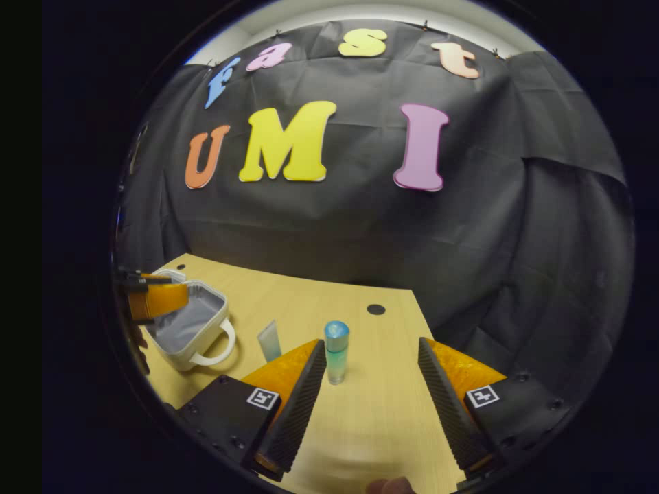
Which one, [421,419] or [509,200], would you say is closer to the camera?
[421,419]

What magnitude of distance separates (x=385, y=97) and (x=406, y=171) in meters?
0.328

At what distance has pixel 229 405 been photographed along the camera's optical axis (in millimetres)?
59

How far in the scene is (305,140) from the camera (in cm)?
69.9

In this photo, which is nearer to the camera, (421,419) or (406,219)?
(421,419)

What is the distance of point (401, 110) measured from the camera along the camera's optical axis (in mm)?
610

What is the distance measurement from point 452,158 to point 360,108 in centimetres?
37.4

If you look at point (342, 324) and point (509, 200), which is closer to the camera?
point (342, 324)

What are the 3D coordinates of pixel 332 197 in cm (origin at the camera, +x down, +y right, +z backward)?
(-18.2, 0.7, -71.8)

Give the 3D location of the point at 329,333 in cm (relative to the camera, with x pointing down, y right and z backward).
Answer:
(14.0, -0.3, -30.7)

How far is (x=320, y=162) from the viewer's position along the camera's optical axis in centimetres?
70.9

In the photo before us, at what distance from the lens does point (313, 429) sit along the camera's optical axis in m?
0.255

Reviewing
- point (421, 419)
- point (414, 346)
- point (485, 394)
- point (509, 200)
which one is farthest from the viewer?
point (509, 200)

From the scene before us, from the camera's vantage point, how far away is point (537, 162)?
0.566m

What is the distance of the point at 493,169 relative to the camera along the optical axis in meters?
0.653

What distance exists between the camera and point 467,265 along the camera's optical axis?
75.3cm

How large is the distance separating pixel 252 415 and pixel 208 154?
1015 mm

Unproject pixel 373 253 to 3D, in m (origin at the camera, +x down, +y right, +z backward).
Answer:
(0.023, 0.152, -0.767)

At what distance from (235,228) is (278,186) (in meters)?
0.254

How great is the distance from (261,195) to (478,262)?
2.844 ft

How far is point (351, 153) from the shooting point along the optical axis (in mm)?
681

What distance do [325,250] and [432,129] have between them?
2.000 ft

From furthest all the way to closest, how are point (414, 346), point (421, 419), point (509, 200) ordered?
point (509, 200) > point (414, 346) > point (421, 419)
